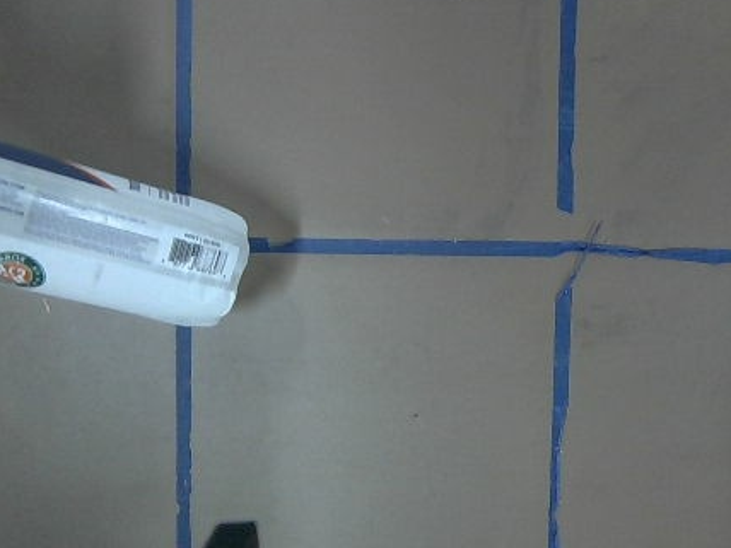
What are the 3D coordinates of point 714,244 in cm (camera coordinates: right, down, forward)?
(21.9, -1.8, 48.1)

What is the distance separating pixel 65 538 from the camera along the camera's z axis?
1.806 ft

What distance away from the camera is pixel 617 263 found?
48.9 cm

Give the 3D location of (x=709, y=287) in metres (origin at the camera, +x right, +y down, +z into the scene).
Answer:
(0.216, 0.009, 0.483)

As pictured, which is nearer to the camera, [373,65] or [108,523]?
[373,65]

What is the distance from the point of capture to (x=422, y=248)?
505 millimetres

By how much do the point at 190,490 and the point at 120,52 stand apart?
28.8 cm

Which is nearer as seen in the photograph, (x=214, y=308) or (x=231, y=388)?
(x=214, y=308)

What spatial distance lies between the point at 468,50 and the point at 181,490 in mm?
341

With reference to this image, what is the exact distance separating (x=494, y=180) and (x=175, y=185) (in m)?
0.20

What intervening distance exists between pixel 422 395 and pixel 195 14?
28.3cm

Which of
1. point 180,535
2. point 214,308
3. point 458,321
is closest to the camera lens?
point 214,308

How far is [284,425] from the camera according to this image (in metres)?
0.53

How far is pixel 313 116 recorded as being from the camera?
0.51 meters

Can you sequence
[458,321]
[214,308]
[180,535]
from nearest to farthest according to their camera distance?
1. [214,308]
2. [458,321]
3. [180,535]

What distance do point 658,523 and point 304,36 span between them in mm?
384

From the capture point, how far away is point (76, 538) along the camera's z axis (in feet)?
1.80

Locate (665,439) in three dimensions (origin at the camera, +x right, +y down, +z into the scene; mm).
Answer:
(191, 106, 495)

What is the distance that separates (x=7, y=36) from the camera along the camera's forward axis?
52.7cm

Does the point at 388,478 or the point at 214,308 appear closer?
the point at 214,308

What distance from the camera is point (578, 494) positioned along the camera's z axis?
1.657 feet

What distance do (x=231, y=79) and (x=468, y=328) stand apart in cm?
21.9

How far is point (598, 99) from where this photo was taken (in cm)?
48.2
